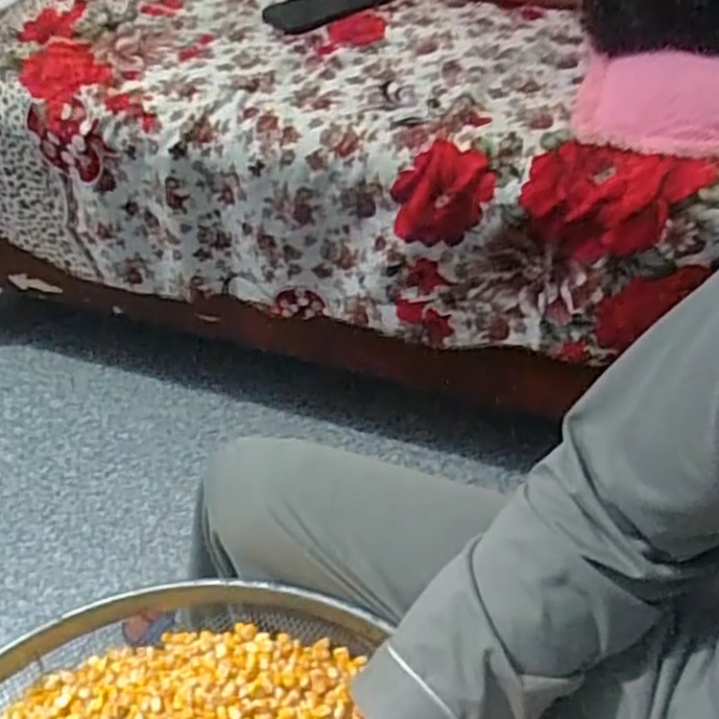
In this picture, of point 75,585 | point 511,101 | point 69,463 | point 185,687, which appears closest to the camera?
point 185,687

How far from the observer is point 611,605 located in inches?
17.29

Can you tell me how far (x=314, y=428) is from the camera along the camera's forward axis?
1.155 metres

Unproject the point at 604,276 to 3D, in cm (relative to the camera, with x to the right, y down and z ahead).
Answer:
(24.8, -8.2, 80.1)

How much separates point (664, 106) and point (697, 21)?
0.709 feet

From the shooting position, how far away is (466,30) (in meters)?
0.996

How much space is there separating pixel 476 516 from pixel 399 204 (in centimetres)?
42.4

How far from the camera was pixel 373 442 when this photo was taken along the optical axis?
1.145 meters

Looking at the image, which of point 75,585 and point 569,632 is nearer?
point 569,632

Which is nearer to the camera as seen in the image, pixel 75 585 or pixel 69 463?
pixel 75 585

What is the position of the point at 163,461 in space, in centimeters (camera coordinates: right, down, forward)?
(-30.1, 15.6, 111.7)

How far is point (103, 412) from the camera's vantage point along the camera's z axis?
1.189 m

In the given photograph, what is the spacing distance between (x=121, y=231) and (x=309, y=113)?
302 mm

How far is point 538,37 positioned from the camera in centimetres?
98.1

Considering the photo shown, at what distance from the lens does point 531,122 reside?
83.8 cm

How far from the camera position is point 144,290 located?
1036 mm

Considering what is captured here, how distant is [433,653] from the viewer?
418mm

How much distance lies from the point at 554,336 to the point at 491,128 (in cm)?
23.6

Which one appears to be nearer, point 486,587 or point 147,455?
point 486,587

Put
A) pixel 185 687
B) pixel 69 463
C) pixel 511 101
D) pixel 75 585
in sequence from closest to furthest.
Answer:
pixel 185 687 < pixel 511 101 < pixel 75 585 < pixel 69 463

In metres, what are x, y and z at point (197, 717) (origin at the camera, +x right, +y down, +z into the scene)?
(-0.109, 0.240, 0.477)

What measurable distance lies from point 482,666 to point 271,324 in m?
0.667

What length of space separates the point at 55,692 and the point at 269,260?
0.568 meters
